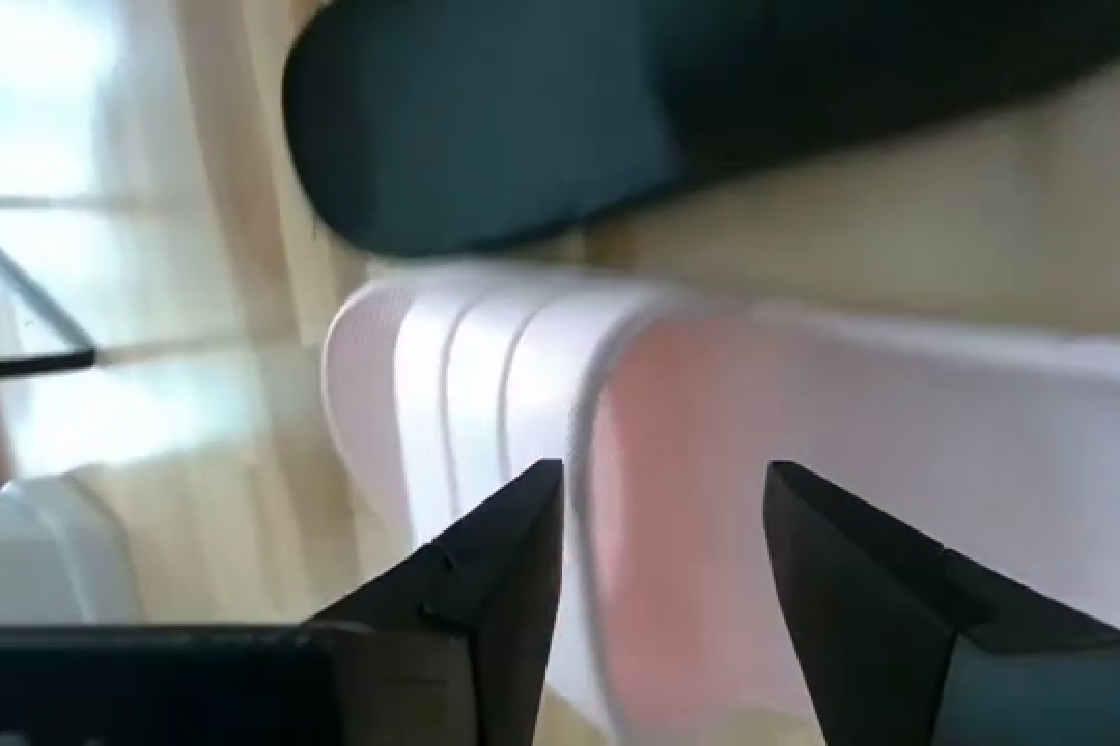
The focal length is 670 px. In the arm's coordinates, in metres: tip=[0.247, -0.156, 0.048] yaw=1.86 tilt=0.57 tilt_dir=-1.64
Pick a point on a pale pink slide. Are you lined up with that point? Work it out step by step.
Pale pink slide: at (1071, 452)
Spot straight below the gripper: (778, 432)
Error right in the image ≈ 0.056 m
Error up in the image ≈ 0.004 m
Image right, in the arm's axes = (cos(yaw), sin(yaw)) = (cos(1.86), sin(1.86)) = (-0.285, 0.958)
Image up, in the arm's axes = (-sin(yaw), cos(yaw)) = (-0.958, -0.285)
Move = error right × image right + error up × image up = 0.056 × (-0.285, 0.958) + 0.004 × (-0.958, -0.285) = (-0.020, 0.053) m
Goal = tip + move = (0.247, -0.156) + (-0.020, 0.053) = (0.227, -0.103) m
Distance to move = √((-0.020)² + 0.053²) = 0.057 m
Lined up (within 0.02 m)? 0.057 ≥ 0.02, so no
